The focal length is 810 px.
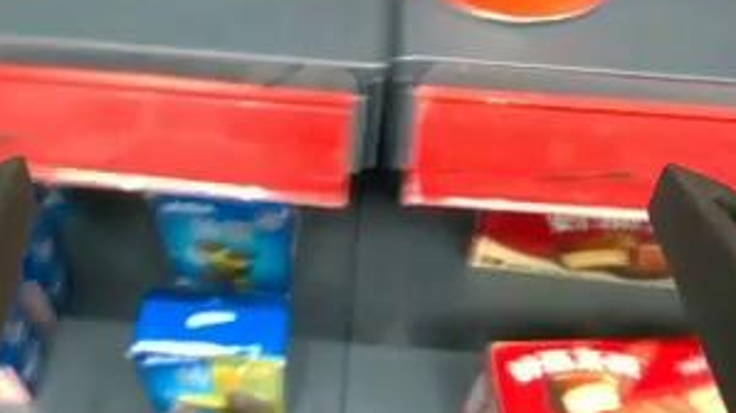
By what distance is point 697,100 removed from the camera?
259 mm

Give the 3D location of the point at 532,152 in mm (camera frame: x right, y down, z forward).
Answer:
(51, -17, 261)

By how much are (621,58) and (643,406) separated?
30.6cm

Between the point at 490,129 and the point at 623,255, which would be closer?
the point at 490,129

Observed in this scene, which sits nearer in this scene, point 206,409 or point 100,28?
point 100,28

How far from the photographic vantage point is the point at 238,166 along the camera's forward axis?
264mm

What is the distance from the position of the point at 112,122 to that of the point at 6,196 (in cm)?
15.9

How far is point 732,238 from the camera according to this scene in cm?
10.9

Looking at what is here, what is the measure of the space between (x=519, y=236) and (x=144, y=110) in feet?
1.396

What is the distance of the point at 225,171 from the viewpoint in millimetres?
265

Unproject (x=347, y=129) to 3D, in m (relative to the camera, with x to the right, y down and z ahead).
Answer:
(-0.007, -0.024, 0.257)

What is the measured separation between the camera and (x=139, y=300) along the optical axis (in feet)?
2.009

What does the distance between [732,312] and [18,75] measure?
0.223m

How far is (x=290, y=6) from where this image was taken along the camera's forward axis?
0.266m

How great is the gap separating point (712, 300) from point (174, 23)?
0.198 meters

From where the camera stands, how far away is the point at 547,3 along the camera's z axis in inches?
10.28

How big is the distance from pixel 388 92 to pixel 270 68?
3.9cm

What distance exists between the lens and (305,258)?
65.8cm

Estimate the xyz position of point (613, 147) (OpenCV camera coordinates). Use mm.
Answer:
(77, -18, 261)

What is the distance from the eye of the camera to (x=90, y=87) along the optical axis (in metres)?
0.254
